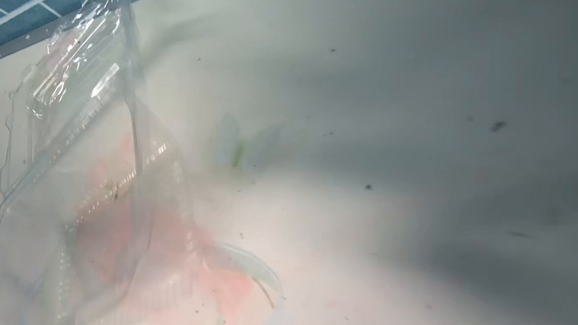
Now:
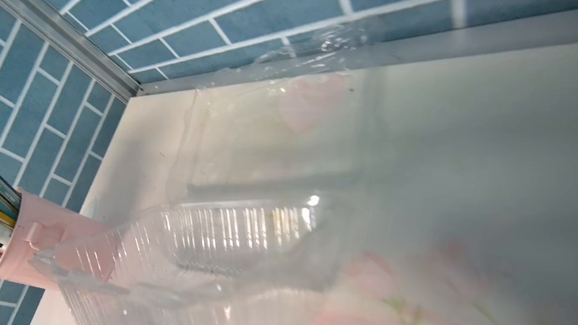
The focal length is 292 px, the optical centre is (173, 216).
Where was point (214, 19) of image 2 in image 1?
out of view
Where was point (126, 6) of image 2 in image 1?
out of view
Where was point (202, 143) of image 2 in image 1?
[8, 108]
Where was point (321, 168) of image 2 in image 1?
[72, 106]
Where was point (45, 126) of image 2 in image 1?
out of view
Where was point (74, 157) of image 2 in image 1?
out of view
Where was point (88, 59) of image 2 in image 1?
out of view
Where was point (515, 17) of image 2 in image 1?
out of view
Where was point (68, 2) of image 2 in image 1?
out of view
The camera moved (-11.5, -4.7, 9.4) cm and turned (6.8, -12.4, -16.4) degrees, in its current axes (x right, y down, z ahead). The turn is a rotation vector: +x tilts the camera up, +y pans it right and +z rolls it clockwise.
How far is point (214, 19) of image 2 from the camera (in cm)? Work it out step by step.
Same point in image 1: out of view, so can't triangulate
Depth ≈ 28.9 cm
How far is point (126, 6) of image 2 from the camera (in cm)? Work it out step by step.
Same point in image 1: out of view, so can't triangulate
Depth ≈ 33.5 cm
